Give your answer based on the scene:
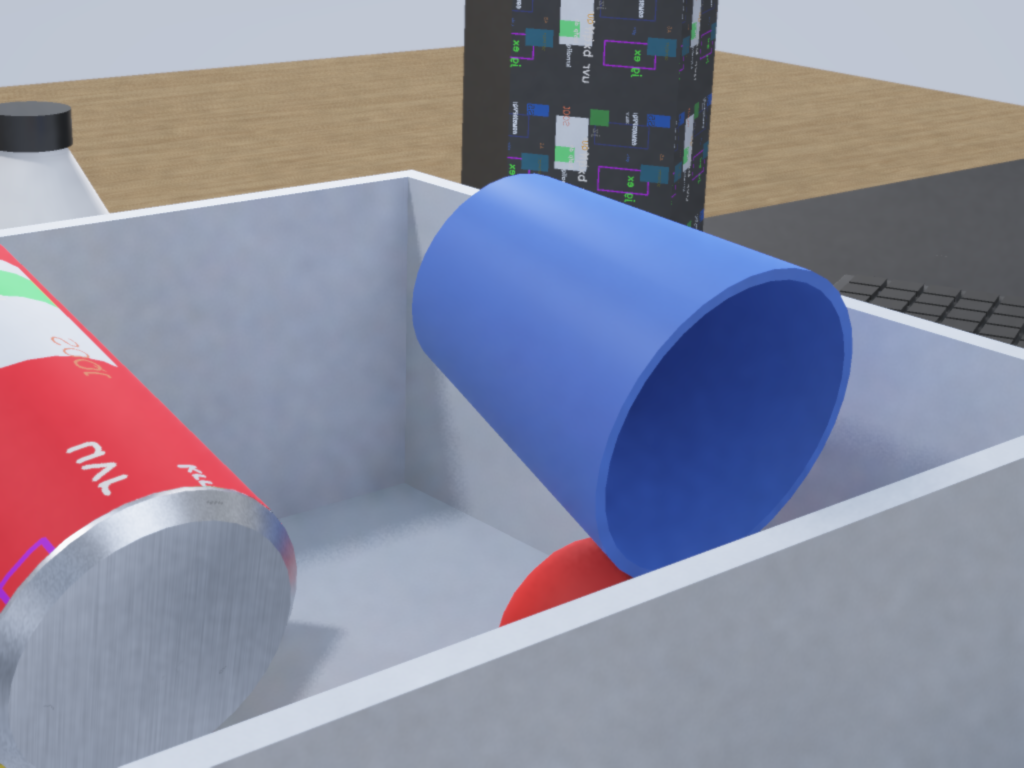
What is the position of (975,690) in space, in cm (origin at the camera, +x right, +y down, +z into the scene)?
(10.3, 6.8, 38.5)

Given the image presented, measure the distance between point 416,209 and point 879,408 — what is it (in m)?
0.206

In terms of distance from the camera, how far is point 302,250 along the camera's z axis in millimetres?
594

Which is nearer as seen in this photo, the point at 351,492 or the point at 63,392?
the point at 63,392

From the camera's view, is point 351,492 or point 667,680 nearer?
point 667,680

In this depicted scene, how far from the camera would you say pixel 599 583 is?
429mm

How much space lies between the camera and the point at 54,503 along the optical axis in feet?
0.995

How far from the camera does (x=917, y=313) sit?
84.1 cm

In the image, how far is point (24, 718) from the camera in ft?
1.001

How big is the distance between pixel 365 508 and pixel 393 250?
3.69 inches

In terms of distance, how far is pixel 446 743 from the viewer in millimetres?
277

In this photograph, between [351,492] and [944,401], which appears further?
[351,492]

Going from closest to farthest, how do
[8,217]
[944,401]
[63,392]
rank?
[63,392] → [944,401] → [8,217]

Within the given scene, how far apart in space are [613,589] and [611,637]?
11 millimetres

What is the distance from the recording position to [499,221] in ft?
1.435

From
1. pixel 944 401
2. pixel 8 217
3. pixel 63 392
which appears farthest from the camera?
pixel 8 217

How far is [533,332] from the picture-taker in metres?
0.411

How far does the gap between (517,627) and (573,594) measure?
0.463ft

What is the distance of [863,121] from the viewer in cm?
500.7

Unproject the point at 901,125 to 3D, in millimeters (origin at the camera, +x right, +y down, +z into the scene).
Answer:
(1111, -737, 4965)

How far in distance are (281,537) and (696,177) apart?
0.465 meters

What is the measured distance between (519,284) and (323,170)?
380.3cm

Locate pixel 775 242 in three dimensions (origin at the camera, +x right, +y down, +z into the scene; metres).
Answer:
(0.156, -0.084, 1.032)
